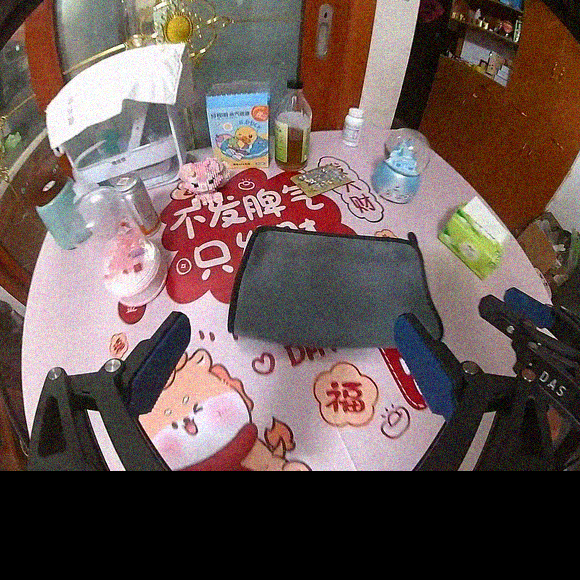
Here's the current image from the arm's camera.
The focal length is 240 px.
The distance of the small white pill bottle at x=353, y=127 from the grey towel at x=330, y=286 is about forty-four centimetres.
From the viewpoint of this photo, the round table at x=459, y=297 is thirty-four centimetres away.
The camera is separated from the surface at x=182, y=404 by twenty-three centimetres.
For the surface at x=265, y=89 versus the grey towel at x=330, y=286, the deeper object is the surface at x=265, y=89.
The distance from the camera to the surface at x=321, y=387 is twenty-six centimetres.
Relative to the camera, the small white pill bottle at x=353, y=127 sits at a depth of fifty-seven centimetres.
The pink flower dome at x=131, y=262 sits twenty-nine centimetres from the camera.
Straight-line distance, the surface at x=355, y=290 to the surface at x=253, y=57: fifty-eight centimetres.
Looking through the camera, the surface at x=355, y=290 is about thirty-four centimetres away.
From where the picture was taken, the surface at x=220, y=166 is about forty-two centimetres away.
